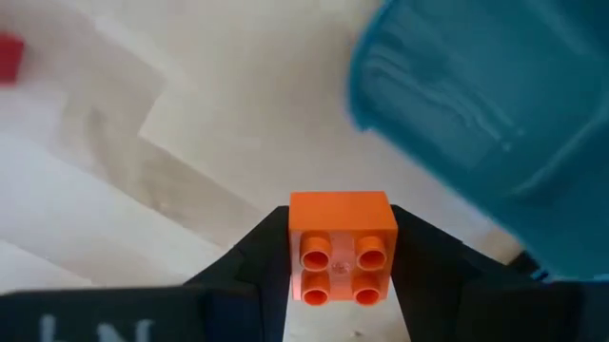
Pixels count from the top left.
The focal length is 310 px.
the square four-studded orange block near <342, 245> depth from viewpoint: 8.9 cm.
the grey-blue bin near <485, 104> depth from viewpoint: 22.5 cm.
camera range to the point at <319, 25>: 20.0 cm.
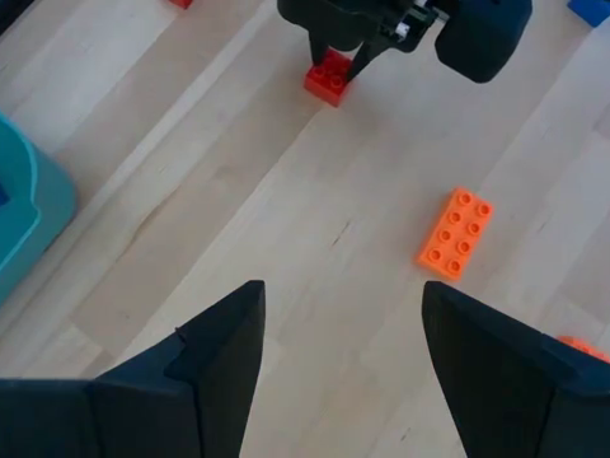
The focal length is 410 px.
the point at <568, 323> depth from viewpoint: 31.9 cm.
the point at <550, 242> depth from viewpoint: 32.8 cm.
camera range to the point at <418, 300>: 31.5 cm.
